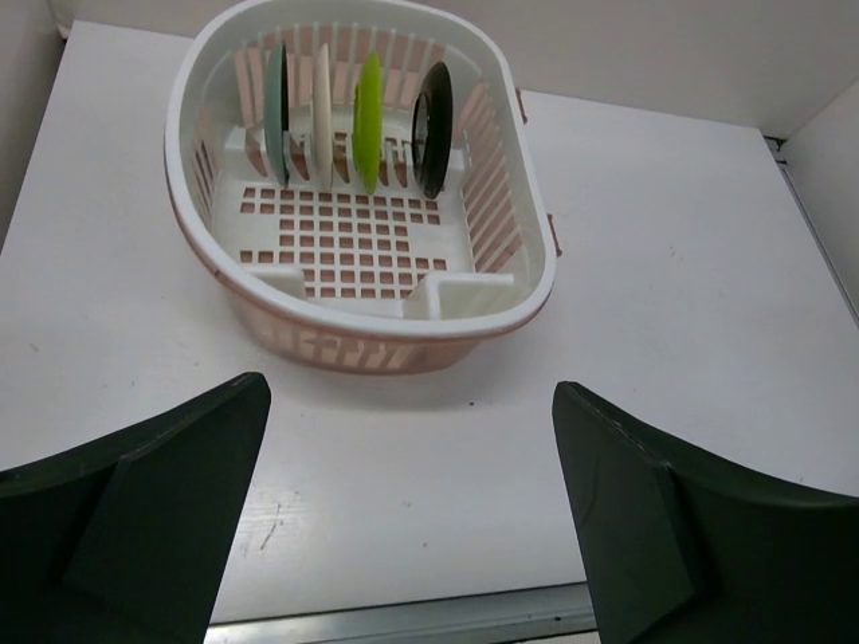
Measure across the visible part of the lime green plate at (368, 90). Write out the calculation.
Real size: about 13.1 cm
Edge pixels: (364, 185), (372, 52)
Apparent size = sqrt((372 - 364)^2 + (185 - 52)^2) = 133 px
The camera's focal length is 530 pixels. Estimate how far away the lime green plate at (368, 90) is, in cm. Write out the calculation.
Depth = focal length * real size / apparent size = 530 * 13.1 / 133 = 52.2 cm
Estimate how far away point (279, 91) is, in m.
0.512
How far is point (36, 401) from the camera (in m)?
0.460
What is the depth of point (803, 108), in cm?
91.7
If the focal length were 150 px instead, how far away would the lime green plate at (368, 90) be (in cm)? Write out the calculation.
Depth = focal length * real size / apparent size = 150 * 13.1 / 133 = 14.8 cm
